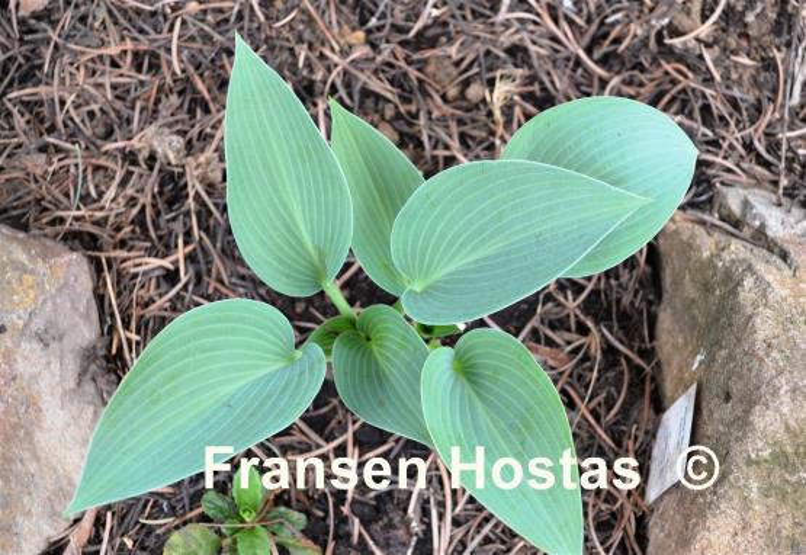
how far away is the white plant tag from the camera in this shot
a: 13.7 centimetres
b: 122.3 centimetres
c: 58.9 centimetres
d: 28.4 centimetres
c: 58.9 centimetres

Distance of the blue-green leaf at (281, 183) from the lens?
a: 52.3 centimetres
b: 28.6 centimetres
a: 52.3 centimetres

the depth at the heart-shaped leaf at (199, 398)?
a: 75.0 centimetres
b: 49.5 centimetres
b: 49.5 centimetres

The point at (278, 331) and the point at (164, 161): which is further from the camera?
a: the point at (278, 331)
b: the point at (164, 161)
b: the point at (164, 161)

